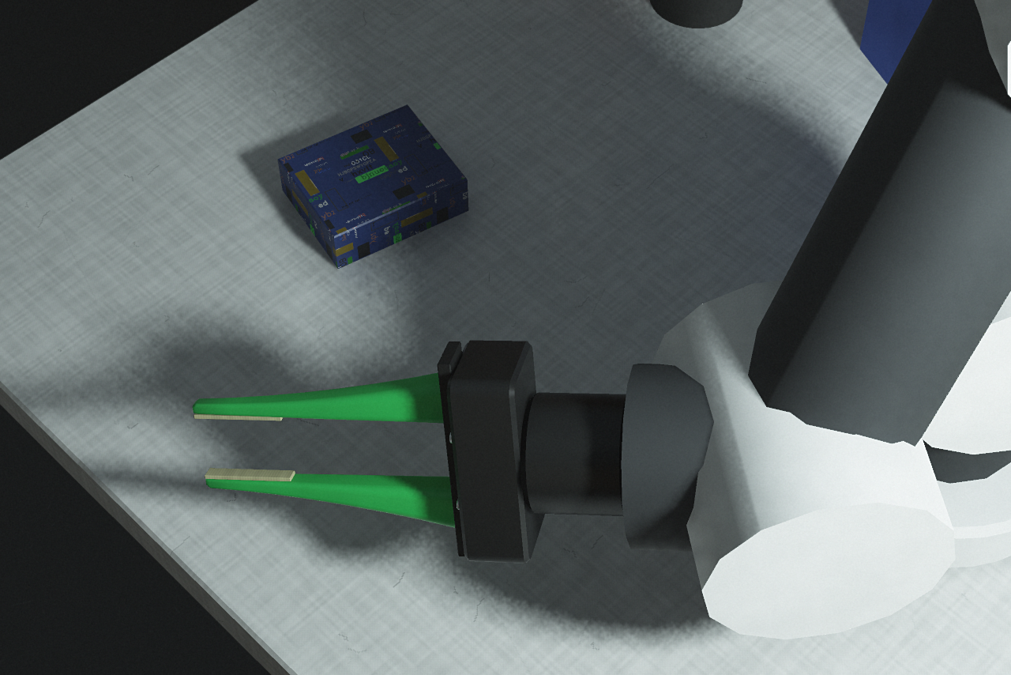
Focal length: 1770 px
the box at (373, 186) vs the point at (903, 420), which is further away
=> The box at (373, 186).
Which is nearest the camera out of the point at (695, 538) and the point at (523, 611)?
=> The point at (695, 538).
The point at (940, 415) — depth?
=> 77.8 centimeters.
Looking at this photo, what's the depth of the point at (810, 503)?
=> 68.7 centimeters.
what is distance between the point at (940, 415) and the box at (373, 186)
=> 36.3 centimeters.
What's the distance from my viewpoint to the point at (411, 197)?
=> 98.9 centimeters.
